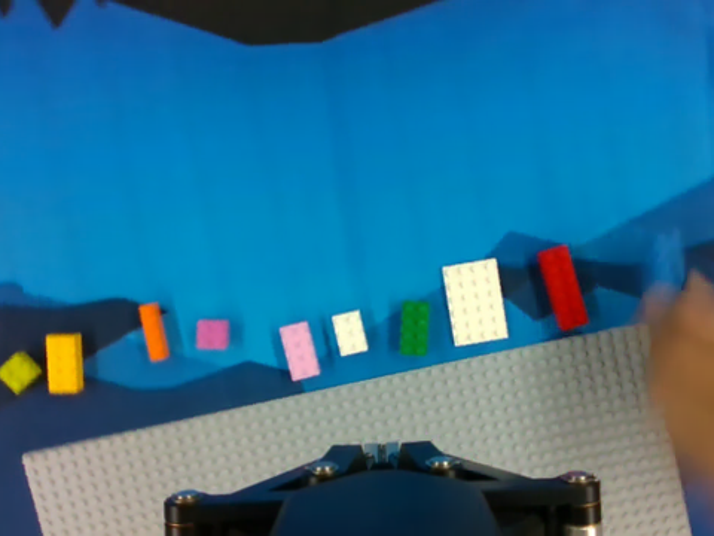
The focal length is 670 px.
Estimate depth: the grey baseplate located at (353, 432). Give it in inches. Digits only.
15.9

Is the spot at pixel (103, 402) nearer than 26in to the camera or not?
Yes.

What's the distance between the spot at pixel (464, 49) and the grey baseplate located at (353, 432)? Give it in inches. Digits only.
9.3

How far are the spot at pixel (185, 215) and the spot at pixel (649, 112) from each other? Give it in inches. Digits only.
11.0

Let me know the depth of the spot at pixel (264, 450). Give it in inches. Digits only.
16.0

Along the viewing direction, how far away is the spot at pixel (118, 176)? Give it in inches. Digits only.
15.8

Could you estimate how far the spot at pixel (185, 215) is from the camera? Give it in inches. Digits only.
15.8

